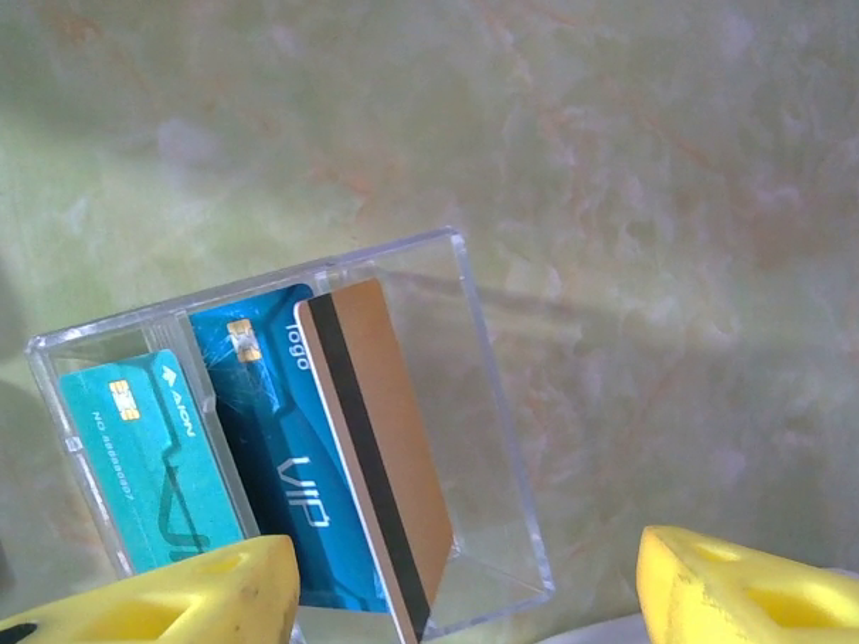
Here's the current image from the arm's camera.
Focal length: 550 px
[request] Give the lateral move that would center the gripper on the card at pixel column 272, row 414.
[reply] 5.0 cm to the left
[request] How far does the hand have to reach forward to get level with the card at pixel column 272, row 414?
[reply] 5.4 cm
